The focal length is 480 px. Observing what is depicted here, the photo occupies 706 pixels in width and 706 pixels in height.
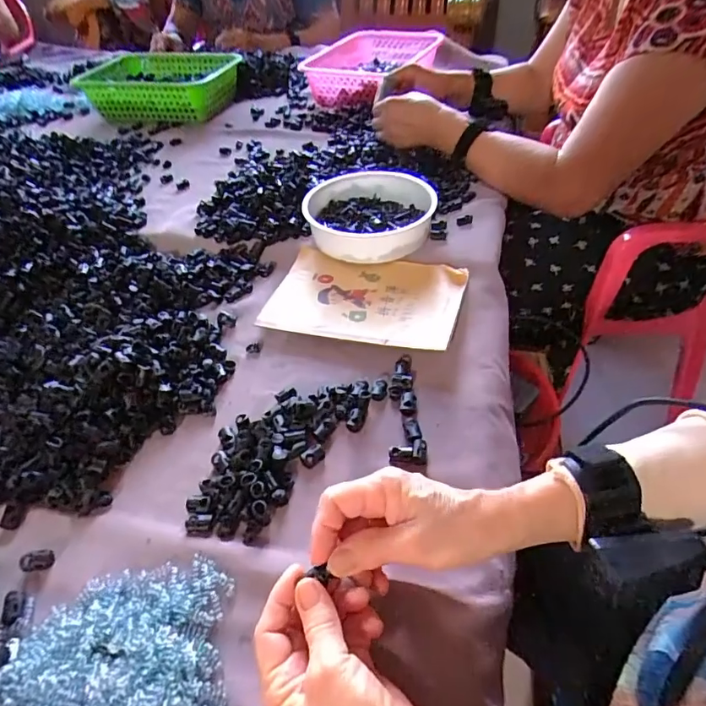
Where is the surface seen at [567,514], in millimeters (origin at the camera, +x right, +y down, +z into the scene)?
(132, 99, 298)

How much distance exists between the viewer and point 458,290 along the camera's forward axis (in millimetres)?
533

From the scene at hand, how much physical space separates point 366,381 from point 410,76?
591 mm

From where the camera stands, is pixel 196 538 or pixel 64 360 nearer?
pixel 196 538

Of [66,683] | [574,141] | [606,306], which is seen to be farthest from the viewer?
[606,306]

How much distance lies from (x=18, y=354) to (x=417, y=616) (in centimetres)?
45.4

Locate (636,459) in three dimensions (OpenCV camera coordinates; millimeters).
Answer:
(182, 69, 311)

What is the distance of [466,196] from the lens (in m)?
0.68

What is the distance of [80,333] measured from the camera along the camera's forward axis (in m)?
0.49

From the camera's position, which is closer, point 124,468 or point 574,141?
point 124,468

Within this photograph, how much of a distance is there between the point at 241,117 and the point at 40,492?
0.81m

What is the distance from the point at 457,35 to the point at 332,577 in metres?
2.31

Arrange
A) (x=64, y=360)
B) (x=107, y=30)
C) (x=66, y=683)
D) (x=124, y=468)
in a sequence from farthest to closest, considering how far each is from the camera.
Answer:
(x=107, y=30) > (x=64, y=360) > (x=124, y=468) > (x=66, y=683)

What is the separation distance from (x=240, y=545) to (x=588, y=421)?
0.89m

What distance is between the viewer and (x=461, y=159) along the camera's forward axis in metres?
0.72

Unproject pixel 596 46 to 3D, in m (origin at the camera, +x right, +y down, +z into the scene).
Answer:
(0.383, -0.482, 0.762)

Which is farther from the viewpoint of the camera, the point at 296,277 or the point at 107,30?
the point at 107,30

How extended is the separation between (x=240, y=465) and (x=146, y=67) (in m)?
1.05

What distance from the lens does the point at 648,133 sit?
0.61 metres

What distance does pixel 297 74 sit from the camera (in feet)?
3.41

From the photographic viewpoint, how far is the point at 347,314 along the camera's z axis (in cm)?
52.3

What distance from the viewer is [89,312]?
51.9cm

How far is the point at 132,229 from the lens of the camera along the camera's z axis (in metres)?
0.66
